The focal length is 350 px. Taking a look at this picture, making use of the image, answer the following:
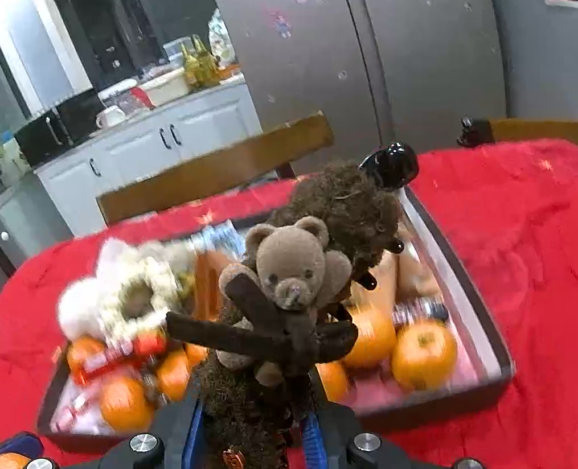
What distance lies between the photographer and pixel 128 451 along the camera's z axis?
63 millimetres

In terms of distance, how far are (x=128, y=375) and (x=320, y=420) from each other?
0.545 ft

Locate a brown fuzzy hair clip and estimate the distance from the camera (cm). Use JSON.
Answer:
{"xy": [255, 412], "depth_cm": 9.2}

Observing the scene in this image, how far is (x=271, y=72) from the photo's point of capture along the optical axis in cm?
104.0

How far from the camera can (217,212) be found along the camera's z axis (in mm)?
435

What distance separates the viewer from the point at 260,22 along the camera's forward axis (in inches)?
37.14

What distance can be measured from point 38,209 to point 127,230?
5.986ft

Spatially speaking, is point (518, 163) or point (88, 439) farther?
point (518, 163)

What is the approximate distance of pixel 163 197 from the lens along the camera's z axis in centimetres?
68.8

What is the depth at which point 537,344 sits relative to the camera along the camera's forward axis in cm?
18.2

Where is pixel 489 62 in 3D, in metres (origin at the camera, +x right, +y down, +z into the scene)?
(0.689, -0.609, 0.955)

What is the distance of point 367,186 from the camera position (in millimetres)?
102

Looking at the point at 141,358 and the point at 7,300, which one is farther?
the point at 7,300

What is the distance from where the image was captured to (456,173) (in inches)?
14.85

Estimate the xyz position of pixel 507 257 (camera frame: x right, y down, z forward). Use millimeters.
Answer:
(178, 12, 246)

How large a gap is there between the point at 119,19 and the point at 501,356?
224.1 centimetres

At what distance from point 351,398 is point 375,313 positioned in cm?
5.3

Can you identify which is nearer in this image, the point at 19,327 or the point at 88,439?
the point at 88,439
